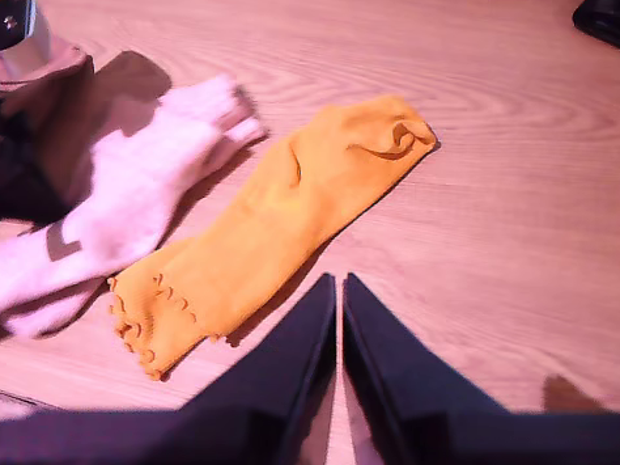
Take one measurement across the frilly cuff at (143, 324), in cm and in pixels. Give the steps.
True span ~ 4.9 cm
Edges: (123, 340), (181, 295)
Span in the image = sqrt((181 - 123)**2 + (340 - 295)**2) = 73 px
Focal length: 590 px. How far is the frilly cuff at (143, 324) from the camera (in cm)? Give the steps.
Depth = focal length * true span / span in the image = 590 * 4.9 / 73 = 39.6 cm
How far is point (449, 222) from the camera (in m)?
0.417
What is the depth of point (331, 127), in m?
0.419
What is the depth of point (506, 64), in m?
0.483
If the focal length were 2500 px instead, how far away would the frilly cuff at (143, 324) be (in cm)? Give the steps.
Depth = focal length * true span / span in the image = 2500 * 4.9 / 73 = 167.8 cm
